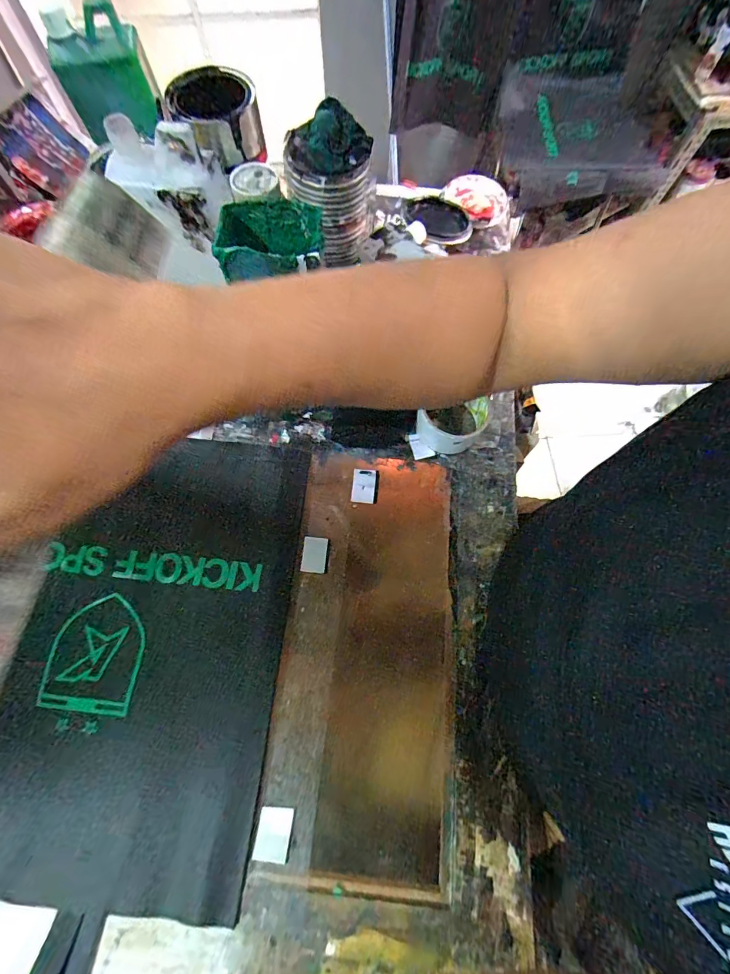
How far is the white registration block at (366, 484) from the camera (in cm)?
47.5
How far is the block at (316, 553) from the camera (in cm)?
44.3
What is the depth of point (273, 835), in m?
0.354
